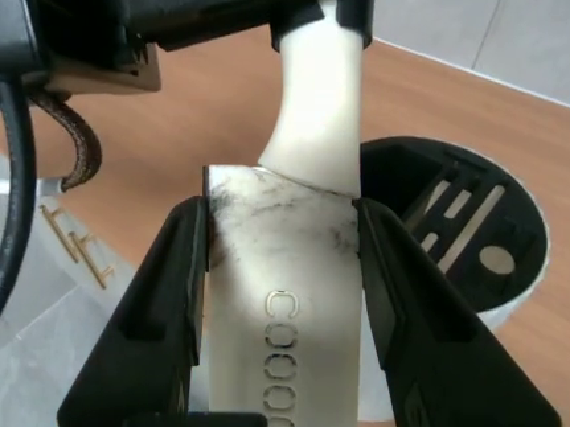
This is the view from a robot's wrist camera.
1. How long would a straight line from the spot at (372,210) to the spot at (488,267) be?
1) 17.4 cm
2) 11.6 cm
1) 17.4 cm
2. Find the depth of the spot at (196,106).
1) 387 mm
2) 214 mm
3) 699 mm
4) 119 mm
3) 699 mm
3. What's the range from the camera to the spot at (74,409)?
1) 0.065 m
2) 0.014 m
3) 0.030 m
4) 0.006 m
1) 0.065 m
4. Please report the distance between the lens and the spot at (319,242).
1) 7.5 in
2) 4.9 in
2) 4.9 in
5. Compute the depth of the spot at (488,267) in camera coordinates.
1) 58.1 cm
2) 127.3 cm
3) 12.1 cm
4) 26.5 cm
4) 26.5 cm
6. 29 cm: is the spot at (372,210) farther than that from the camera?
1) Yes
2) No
2) No
